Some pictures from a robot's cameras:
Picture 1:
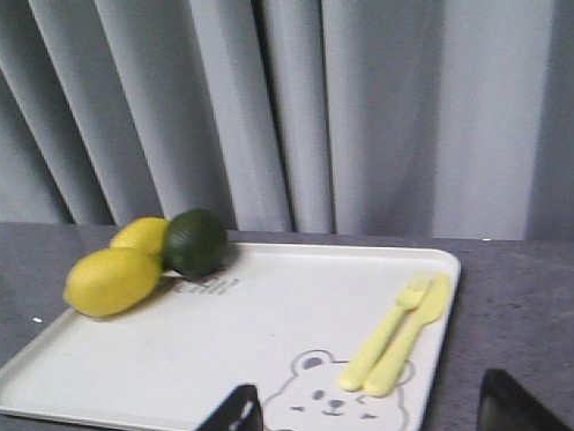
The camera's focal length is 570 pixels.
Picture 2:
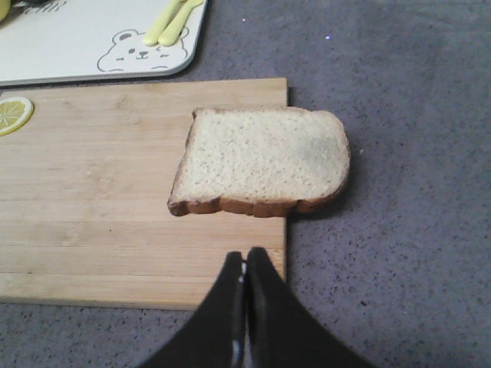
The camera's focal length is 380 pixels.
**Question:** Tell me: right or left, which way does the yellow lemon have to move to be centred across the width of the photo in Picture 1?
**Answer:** right

